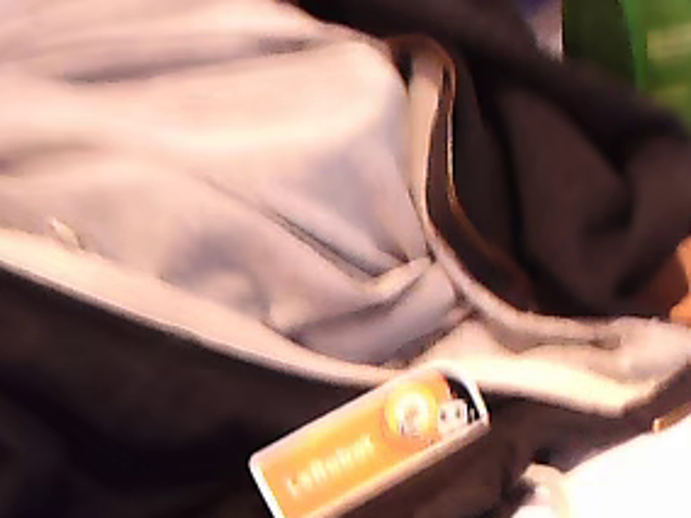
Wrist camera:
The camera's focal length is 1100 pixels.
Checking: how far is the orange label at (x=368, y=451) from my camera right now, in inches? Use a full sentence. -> The estimated depth of the orange label at (x=368, y=451) from the camera is 18.1 in.
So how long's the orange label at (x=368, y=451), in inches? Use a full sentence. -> The longest measurement of the orange label at (x=368, y=451) is around 4.0 in.
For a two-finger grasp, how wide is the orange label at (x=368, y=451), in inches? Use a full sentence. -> The orange label at (x=368, y=451) has a width of 1.5 in.
